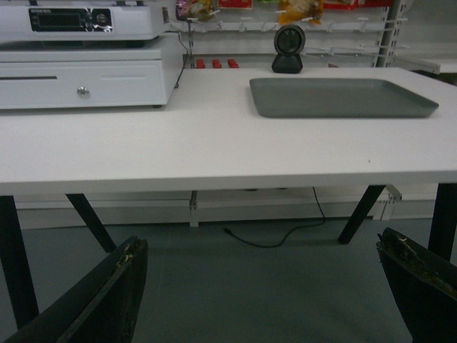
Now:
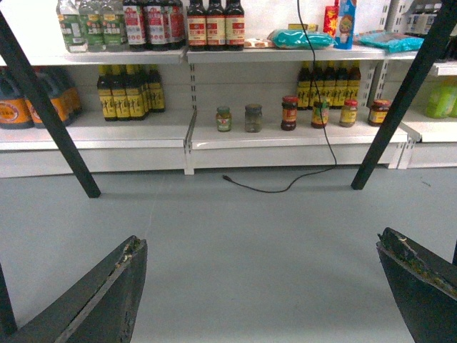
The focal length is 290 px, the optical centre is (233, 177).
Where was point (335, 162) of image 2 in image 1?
[324, 216]
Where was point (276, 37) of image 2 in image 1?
hidden
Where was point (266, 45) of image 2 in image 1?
hidden
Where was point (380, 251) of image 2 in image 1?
on the gripper
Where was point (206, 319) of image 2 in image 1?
out of view
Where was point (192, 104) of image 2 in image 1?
hidden
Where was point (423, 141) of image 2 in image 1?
[402, 199]
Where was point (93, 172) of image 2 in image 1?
[106, 224]
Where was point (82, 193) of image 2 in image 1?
[99, 247]
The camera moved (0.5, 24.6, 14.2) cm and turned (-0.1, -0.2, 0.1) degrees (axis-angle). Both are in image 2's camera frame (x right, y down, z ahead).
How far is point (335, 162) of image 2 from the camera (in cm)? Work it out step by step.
Same point in image 1: (324, 216)
Lens distortion: small
Corrected for the turn = (324, 216) rotated by (0.1, 0.2, -0.1) degrees = (325, 215)
Shift in y = 215 - 162 = 53 px
Pixels from centre = 215 - 177 = 38 px
Depth = (focal length * move down - pixels from centre * move ahead) / shift = (290 * 24.6 - 38 * 14.2) / 53 = (7134 - 539.6) / 53 = 6594.4 / 53 = 124.4 cm
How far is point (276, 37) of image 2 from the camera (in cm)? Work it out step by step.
Same point in image 1: hidden, so can't triangulate
Depth ≈ 104.4 cm
